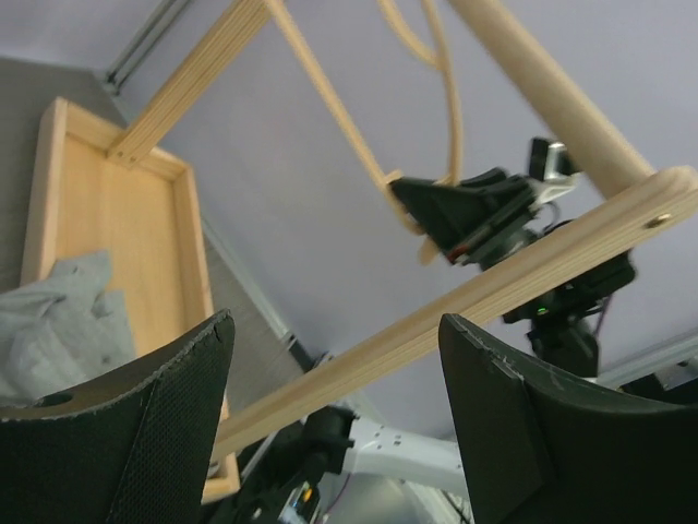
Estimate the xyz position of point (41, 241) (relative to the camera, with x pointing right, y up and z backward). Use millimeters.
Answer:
(-364, 27, -500)

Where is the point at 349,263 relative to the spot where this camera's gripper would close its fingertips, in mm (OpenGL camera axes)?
(2, 20, -725)

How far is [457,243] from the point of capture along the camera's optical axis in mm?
401

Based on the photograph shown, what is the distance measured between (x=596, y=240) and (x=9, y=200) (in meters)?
0.663

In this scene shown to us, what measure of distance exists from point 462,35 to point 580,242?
1.930 feet

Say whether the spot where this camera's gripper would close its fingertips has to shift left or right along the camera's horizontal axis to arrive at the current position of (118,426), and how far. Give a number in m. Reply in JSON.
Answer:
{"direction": "left", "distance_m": 0.036}

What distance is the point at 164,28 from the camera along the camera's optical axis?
83.2cm

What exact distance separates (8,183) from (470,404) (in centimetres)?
67.4

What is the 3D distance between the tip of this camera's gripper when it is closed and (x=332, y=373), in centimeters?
17.9

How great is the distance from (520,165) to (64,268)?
69.3cm

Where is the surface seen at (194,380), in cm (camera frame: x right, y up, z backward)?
(-4.0, -3.0, -11.0)

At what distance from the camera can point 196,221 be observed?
2.443ft

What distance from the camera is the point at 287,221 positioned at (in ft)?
2.907

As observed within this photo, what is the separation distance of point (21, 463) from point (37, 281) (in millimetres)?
522

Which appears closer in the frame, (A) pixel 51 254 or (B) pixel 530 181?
(B) pixel 530 181

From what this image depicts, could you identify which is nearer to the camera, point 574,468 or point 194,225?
point 574,468

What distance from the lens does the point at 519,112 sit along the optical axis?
0.710 m

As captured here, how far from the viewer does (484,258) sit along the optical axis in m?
0.414

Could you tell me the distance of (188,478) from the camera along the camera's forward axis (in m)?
0.105

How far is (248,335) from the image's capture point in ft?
2.535

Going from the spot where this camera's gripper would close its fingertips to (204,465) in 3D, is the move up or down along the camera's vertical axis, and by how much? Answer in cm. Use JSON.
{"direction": "down", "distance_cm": 3.7}

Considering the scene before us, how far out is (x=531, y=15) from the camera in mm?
665

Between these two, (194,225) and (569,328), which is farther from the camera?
(194,225)

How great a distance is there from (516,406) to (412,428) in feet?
3.040

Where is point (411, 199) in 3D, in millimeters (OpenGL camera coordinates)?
(56, 59, -389)

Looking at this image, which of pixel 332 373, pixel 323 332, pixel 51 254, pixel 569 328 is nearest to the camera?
pixel 332 373

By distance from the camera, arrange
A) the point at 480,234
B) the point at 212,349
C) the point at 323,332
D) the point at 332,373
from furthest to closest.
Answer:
the point at 323,332 → the point at 480,234 → the point at 332,373 → the point at 212,349
